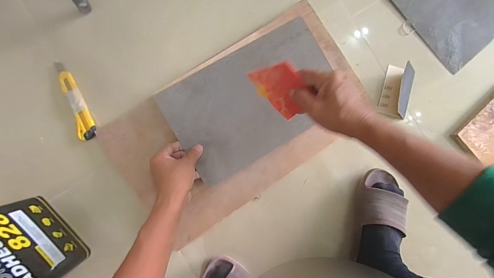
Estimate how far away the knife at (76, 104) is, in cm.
46.4
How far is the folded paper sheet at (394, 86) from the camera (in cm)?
50.2
